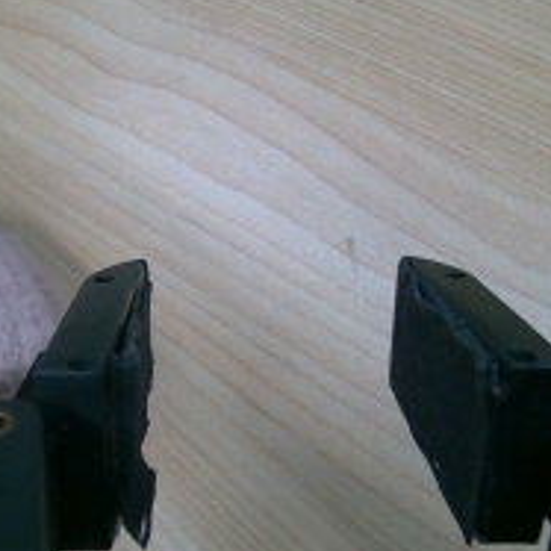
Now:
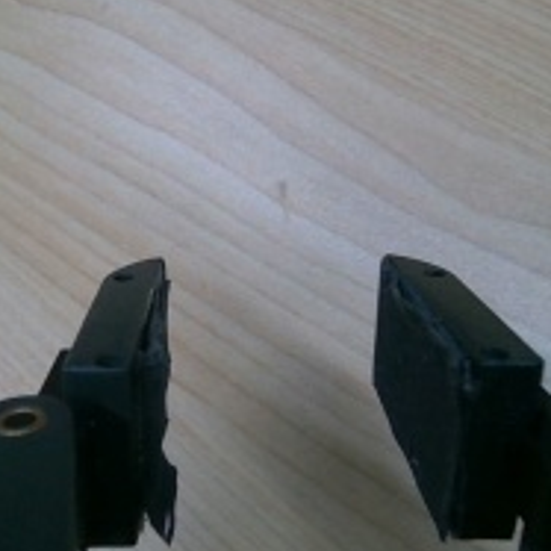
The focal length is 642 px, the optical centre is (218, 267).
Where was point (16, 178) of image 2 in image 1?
[111, 230]
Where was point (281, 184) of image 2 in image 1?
[349, 239]
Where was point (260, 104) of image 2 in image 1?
[327, 168]
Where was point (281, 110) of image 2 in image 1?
[346, 174]
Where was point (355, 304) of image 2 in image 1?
hidden
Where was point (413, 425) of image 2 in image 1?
on the gripper
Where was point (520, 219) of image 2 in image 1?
out of view
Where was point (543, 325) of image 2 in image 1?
out of view
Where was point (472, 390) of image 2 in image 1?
on the gripper
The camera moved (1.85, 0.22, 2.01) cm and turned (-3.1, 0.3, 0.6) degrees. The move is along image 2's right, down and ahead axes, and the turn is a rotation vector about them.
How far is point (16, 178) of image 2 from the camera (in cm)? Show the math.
In image 1: (111, 230)
Lens distortion: small
Corrected for the turn = (111, 230) rotated by (3.1, -0.3, -0.6) degrees = (106, 196)
Parallax in x = 106 - 16 = 90 px
Pixels from centre = 106 - 218 = -112 px
Depth = (focal length * move right - pixels from centre * move ahead) / parallax = (642 * 1.85 - (-112) * 2.01) / 90 = (1187.7 - (-225.12)) / 90 = 1412.82 / 90 = 15.7 cm
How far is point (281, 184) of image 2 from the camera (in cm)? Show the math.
In image 1: (349, 239)
Lens distortion: small
Corrected for the turn = (349, 239) rotated by (3.1, -0.3, -0.6) degrees = (346, 203)
Parallax in x = 346 - 281 = 65 px
Pixels from centre = 346 - 218 = 128 px
Depth = (focal length * move right - pixels from centre * move ahead) / parallax = (642 * 1.85 - 128 * 2.01) / 65 = (1187.7 - 257.28) / 65 = 930.42 / 65 = 14.3 cm
